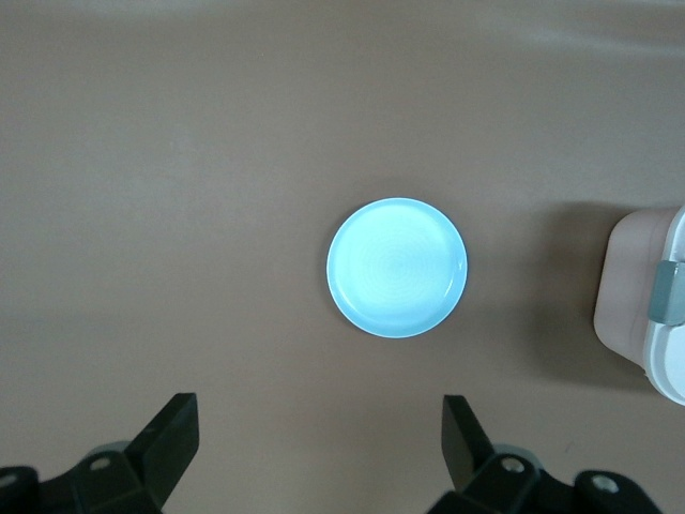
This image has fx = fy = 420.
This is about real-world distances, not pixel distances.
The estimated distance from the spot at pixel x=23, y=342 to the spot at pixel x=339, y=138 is 51.0 cm.
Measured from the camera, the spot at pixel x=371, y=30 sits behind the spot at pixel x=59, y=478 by 43.1 cm.
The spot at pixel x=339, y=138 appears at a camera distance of 54.8 cm.
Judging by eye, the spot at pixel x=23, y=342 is 55.9 cm from the camera.
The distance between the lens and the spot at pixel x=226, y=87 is 53.6 cm.
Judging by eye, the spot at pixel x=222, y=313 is 56.5 cm from the camera.
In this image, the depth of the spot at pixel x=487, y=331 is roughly 58.0 cm.
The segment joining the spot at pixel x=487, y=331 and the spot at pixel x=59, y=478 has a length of 54.9 cm.
